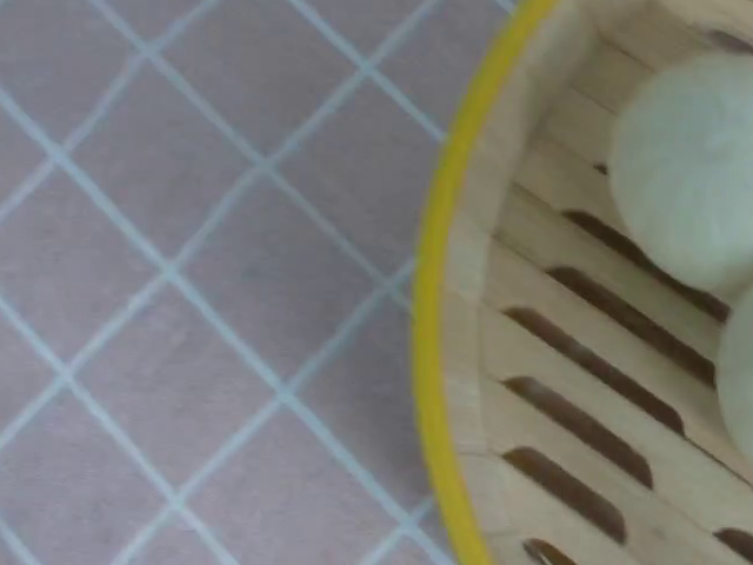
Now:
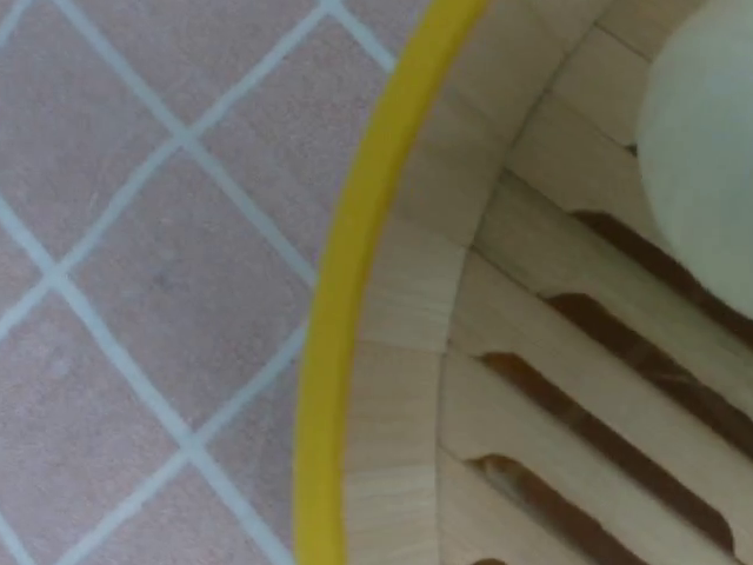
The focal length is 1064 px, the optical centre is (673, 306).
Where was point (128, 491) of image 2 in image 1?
[239, 426]
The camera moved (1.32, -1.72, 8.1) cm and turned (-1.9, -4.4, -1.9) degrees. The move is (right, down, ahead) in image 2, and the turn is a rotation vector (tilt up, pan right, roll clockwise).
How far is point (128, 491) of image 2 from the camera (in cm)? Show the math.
Match in image 1: (239, 426)
Lens distortion: small
With the camera's turn undone = (239, 426) rotated by (1.9, 4.4, 1.9) degrees = (330, 375)
Shift in x = 330 - 128 = 202 px
Pixels from centre = 330 - 673 = -343 px
Depth = (focal length * move right - pixels from centre * move ahead) / shift = (1064 * 1.32 - (-343) * 8.1) / 202 = (1404.48 - (-2778.3)) / 202 = 4182.78 / 202 = 20.7 cm
